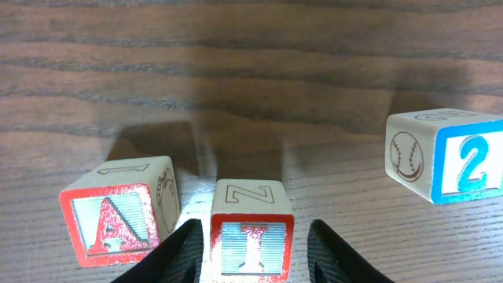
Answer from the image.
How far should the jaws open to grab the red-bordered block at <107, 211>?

Around 2.9 cm

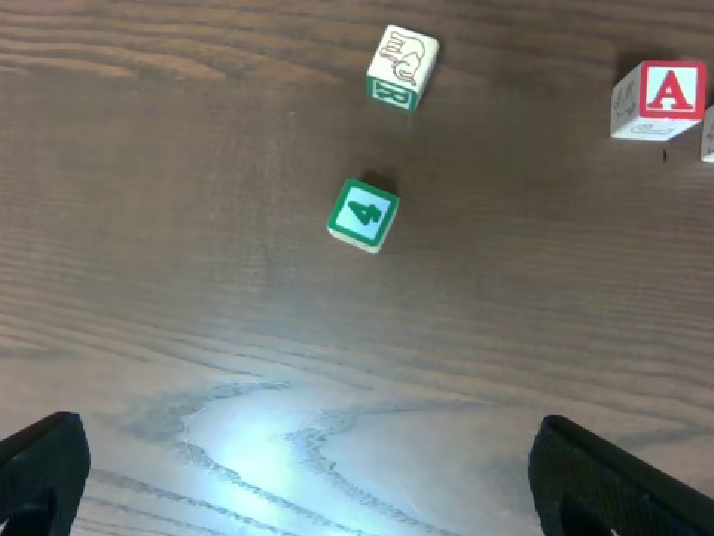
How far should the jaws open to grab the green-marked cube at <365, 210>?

Around 3.0 cm

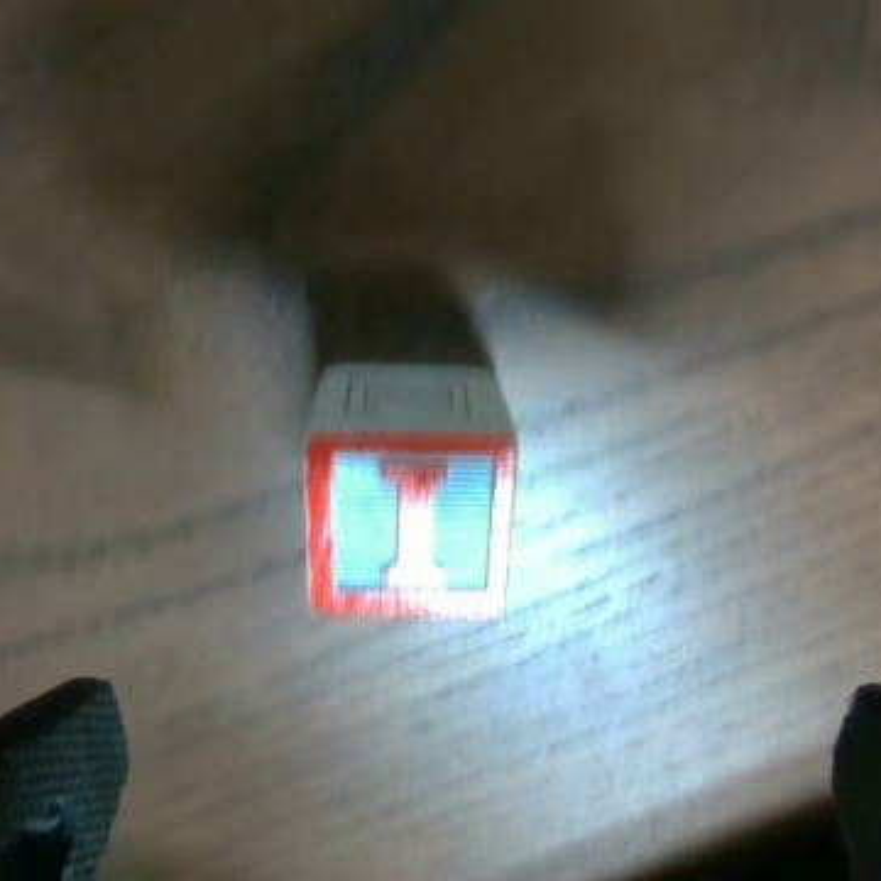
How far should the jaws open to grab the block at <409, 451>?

Around 2.9 cm

